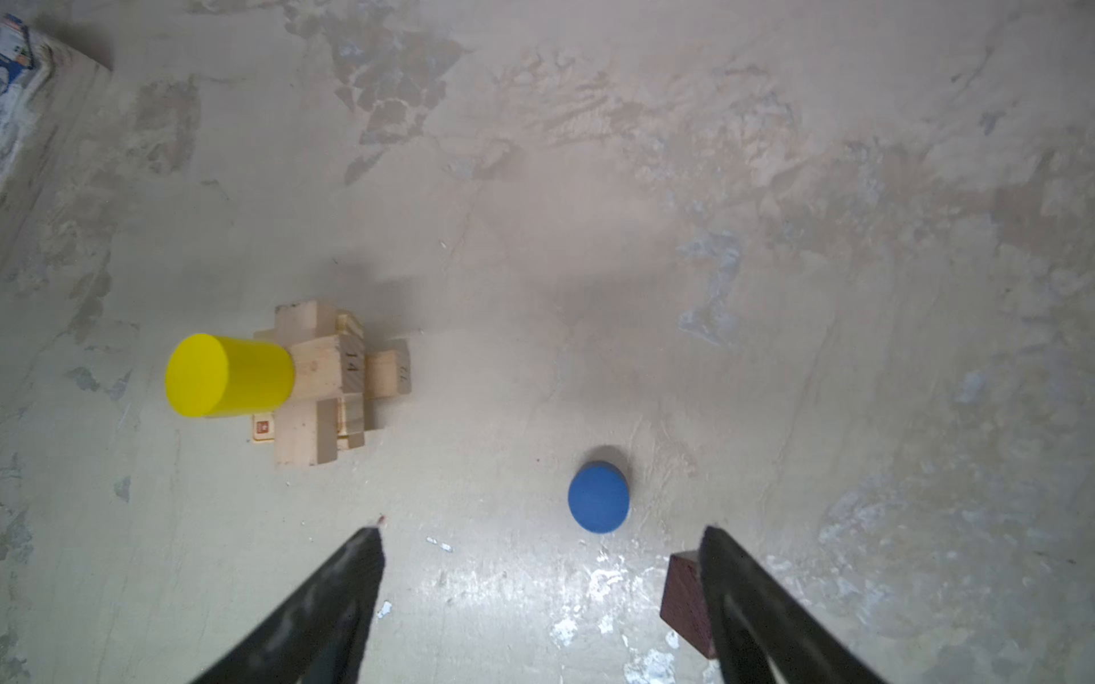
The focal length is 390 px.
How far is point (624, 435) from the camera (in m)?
0.20
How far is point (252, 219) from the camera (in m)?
0.28
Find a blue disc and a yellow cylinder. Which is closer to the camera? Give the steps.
Blue disc: at (599, 497), depth ≈ 18.9 cm
Yellow cylinder: at (230, 376), depth ≈ 14.2 cm
Comparison: 14.2 < 18.9
Closer to the camera: yellow cylinder
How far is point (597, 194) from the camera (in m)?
0.22
